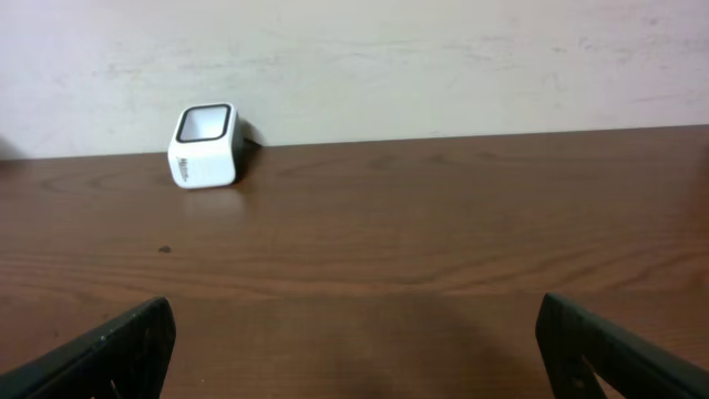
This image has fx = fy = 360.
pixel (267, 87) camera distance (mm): 573
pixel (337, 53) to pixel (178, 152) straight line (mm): 269
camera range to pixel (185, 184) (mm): 505
